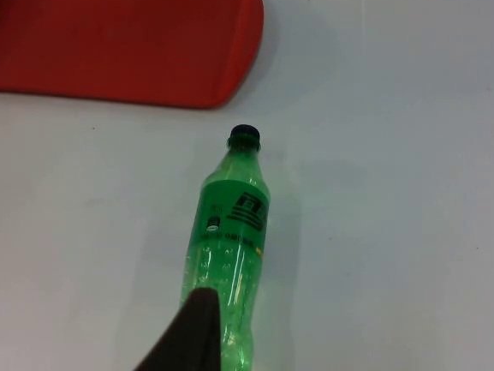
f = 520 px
### I'd like to know the width of the dark cap. Measure in centimeters.
Probably around 2.9 centimeters.

### I want the one farther from the camera, the dark cap or the tray.
That's the tray.

